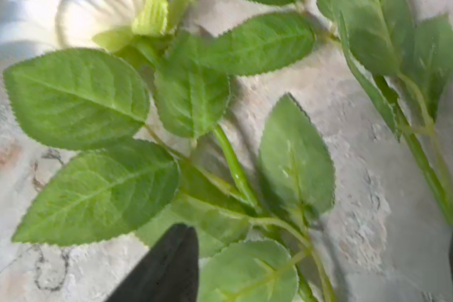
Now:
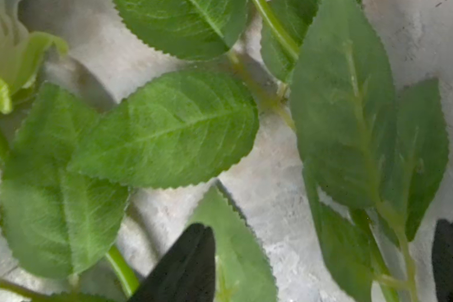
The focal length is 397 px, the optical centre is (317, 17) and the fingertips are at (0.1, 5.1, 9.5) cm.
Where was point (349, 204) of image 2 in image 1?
[375, 71]
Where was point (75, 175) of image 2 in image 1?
[198, 75]
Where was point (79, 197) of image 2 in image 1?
[199, 89]
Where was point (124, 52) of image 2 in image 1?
[229, 17]
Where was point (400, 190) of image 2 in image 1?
[421, 79]
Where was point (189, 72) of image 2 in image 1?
[270, 15]
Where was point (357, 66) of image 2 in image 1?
out of view
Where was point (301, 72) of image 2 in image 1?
out of view
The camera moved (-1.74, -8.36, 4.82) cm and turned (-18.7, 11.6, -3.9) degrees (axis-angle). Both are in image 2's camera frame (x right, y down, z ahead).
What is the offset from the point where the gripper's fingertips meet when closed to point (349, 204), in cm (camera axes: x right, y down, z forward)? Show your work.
Same point in image 1: (375, 71)
Lens distortion: small
With the camera's turn undone = (375, 71) rotated by (18.7, -11.6, 3.9) degrees = (294, -59)
Shift in y = -59 - 204 = -263 px
Pixels from centre = -59 - 17 = -76 px
Depth = (focal length * move down - pixels from centre * move ahead) / shift = (397 * (-8.36) - (-76) * 4.82) / (-263) = (-3318.92 - (-366.32)) / (-263) = -2952.6 / (-263) = 11.2 cm
Right of the camera ~ 0.9 cm
Down from the camera ~ 4.9 cm
From the fingertips = (right, down, depth) - fingertips = (0.9, 4.9, 11.2) - (0.1, 5.1, 9.5) = (0.8, -0.2, 1.7) cm
Is that point where the fingertips would close? no
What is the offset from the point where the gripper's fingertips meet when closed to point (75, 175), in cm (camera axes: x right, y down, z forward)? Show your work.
Same point in image 1: (198, 75)
Lens distortion: small
With the camera's turn undone = (198, 75) rotated by (18.7, -11.6, 3.9) degrees = (102, -69)
Shift in y = -69 - 175 = -244 px
Pixels from centre = -69 - 17 = -86 px
Depth = (focal length * move down - pixels from centre * move ahead) / shift = (397 * (-8.36) - (-86) * 4.82) / (-244) = (-3318.92 - (-414.52)) / (-244) = -2904.4 / (-244) = 11.9 cm
Right of the camera ~ -7.3 cm
Down from the camera ~ 4.4 cm
From the fingertips = (right, down, depth) - fingertips = (-7.3, 4.4, 11.9) - (0.1, 5.1, 9.5) = (-7.4, -0.7, 2.4) cm
Is that point where the fingertips would close? no
